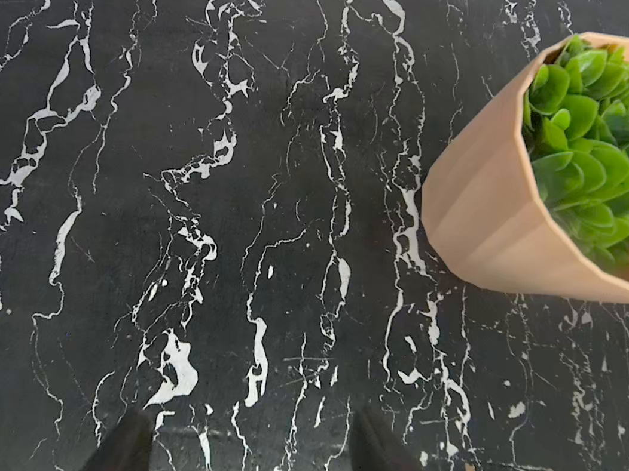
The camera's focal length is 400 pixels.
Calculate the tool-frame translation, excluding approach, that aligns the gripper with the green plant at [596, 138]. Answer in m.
Right: 0.164 m, then up: 0.027 m.
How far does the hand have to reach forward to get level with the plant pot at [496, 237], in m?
Roughly 0.124 m.
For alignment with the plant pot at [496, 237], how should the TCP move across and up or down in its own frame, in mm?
Right: 131 mm, then down: 26 mm.
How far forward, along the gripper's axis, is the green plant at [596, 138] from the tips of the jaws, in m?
Roughly 0.122 m.
